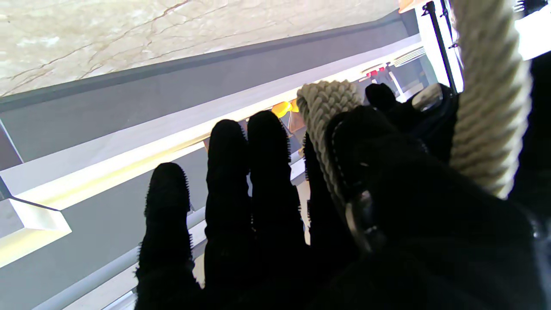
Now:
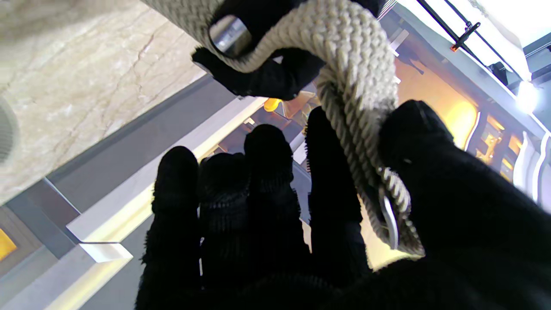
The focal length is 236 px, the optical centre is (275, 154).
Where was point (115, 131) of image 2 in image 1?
[98, 76]
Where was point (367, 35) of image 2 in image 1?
moved
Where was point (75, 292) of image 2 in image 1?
out of view
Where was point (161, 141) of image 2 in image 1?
[150, 108]
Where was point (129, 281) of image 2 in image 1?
[58, 259]
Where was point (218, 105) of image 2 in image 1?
[226, 88]
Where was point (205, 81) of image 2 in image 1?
[223, 56]
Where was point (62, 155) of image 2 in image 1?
[22, 84]
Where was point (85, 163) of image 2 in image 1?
[48, 101]
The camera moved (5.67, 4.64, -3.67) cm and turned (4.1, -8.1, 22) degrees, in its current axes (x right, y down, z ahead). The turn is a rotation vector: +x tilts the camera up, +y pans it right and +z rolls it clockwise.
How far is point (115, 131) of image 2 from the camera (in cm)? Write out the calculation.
Match in image 1: (98, 76)
Lens distortion: small
With the camera's turn undone = (98, 76) rotated by (-4.1, 8.1, -22) degrees = (135, 158)
Parallax in y = 158 − 131 = 27 px
Pixels from centre = 158 − 154 = 4 px
Depth = (focal length × move down − pixels from centre × move ahead) / parallax = (236 × 4.64 − 4 × (-3.67)) / 27 = (1095.04 − (-14.68)) / 27 = 1109.72 / 27 = 41.1 cm
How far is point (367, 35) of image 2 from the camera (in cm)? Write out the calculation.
Match in image 1: it moved, so can't triangulate
Estimated depth ≈ 7.8 cm
